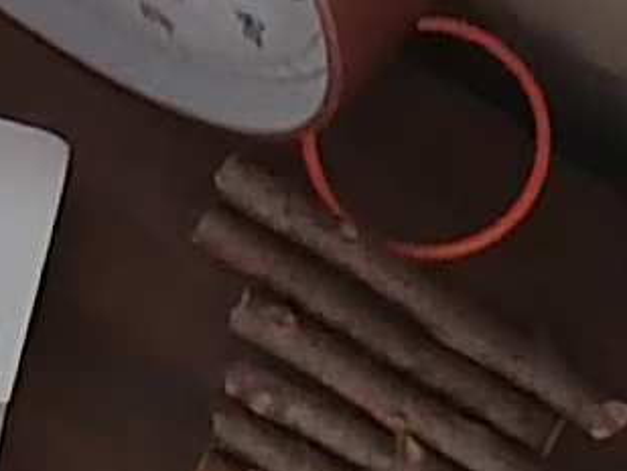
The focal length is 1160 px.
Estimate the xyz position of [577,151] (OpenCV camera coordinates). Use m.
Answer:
(0.119, -0.038, 0.517)

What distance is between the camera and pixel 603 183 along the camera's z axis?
517mm

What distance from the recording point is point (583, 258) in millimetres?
506

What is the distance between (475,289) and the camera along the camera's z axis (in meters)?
0.497

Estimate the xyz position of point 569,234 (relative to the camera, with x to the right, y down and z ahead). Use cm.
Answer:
(11.3, -0.1, 50.8)

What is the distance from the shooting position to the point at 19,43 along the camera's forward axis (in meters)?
0.522

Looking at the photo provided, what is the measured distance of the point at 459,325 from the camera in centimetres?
48.9

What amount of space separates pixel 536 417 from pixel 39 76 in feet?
0.856

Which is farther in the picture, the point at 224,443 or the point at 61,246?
the point at 61,246

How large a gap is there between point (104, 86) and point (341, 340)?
152 mm

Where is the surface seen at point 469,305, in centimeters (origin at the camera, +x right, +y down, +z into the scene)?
(6.7, 3.0, 49.3)

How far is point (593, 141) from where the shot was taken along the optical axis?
1.704 feet

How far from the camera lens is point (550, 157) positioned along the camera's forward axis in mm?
513

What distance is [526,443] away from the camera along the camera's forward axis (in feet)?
1.563

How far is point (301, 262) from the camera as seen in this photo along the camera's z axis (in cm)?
49.1

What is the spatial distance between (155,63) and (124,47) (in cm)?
1.8

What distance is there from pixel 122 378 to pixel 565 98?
235 millimetres

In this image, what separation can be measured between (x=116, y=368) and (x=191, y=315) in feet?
0.133

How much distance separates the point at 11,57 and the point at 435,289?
0.693 feet
